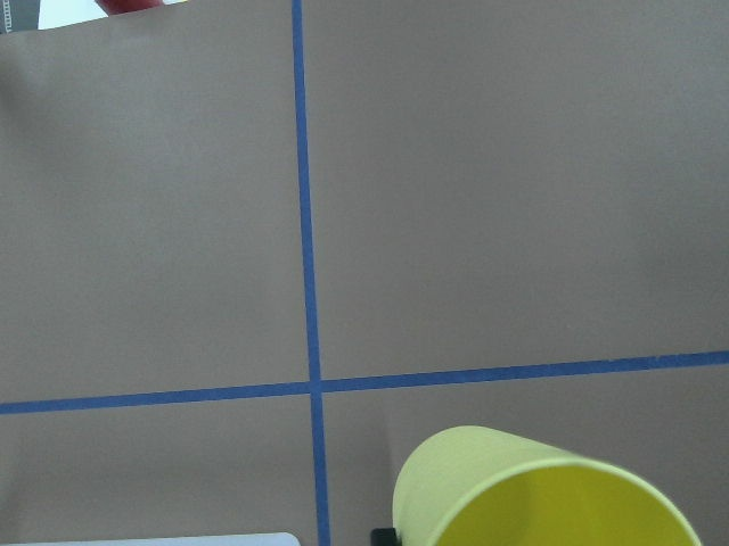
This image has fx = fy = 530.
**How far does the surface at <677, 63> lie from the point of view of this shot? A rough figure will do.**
45 cm

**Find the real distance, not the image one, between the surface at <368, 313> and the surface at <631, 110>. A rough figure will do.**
28 cm

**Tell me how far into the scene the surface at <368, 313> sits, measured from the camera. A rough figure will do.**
45 cm

